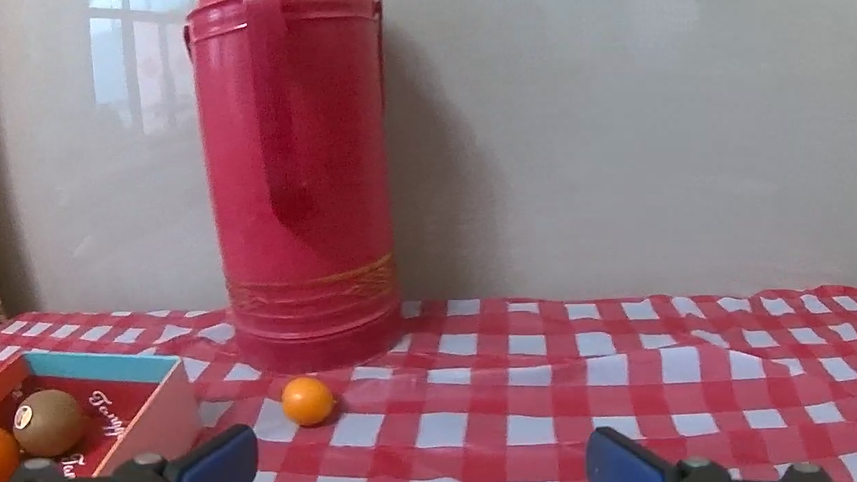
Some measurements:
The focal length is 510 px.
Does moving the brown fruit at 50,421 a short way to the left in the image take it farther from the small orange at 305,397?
yes
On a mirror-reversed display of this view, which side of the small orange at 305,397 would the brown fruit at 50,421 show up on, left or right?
right
